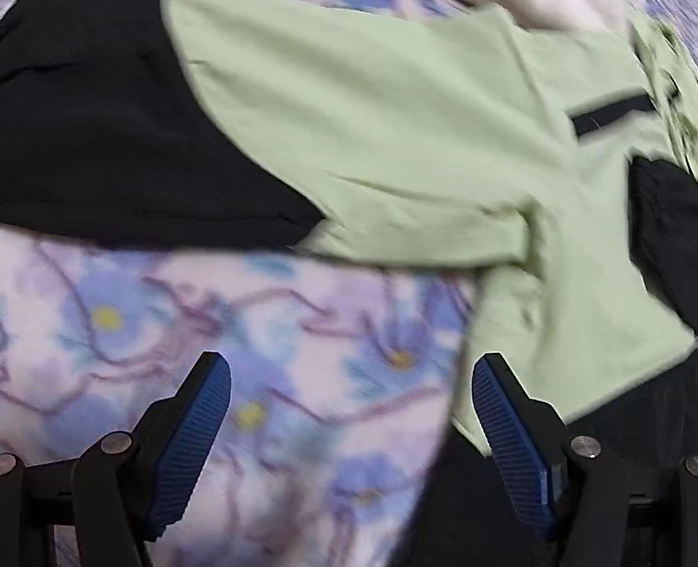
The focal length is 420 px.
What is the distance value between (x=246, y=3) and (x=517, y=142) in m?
0.20

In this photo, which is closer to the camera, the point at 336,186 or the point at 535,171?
the point at 336,186

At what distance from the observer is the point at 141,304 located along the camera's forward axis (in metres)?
0.18

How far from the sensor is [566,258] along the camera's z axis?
238 millimetres

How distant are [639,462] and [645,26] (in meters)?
0.56

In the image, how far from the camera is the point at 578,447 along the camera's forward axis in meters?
0.07

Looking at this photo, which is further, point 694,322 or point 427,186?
point 694,322

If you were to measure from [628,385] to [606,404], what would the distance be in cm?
2.9

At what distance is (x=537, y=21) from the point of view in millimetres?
305

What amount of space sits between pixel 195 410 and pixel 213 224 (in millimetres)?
118

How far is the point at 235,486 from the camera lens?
0.560 ft

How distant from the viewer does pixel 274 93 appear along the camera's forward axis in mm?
217

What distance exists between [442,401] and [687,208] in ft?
1.13

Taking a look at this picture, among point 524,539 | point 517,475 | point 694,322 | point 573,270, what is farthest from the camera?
point 694,322

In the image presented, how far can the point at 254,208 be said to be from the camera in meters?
0.20

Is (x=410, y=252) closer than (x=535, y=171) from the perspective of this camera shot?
Yes

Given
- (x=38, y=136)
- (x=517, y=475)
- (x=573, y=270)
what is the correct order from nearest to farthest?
(x=517, y=475) < (x=38, y=136) < (x=573, y=270)

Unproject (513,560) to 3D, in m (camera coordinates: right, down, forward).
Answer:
(0.093, 0.160, 0.192)

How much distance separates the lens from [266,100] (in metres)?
0.22

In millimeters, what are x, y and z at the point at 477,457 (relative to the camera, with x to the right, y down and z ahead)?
(66, 92, 201)

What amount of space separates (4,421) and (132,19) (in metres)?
0.23

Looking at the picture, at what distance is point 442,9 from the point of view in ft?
1.00

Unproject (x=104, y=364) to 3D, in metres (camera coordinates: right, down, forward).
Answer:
(-0.110, 0.038, 0.167)
